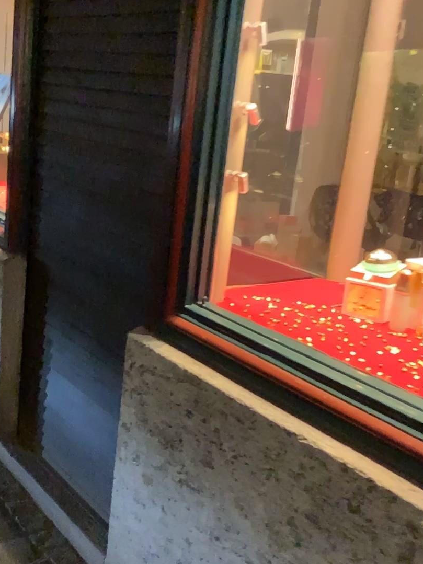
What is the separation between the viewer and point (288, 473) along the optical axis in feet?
5.36

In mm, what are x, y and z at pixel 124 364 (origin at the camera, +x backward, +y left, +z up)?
(-2159, 228, -214)

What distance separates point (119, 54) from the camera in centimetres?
234

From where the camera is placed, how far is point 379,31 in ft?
7.69

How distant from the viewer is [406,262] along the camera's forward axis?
6.77 ft

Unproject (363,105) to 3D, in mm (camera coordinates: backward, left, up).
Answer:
(-2408, -430, 499)

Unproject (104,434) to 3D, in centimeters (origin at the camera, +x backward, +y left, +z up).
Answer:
(-245, 32, -45)

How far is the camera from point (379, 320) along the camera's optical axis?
6.68 ft

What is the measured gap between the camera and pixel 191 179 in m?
2.00

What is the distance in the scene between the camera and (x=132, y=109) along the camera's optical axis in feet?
7.52

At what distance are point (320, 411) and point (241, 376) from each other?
25 cm

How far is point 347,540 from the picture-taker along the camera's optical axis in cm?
150

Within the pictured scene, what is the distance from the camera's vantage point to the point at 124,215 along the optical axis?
2342 mm

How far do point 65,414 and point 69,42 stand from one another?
1161 mm
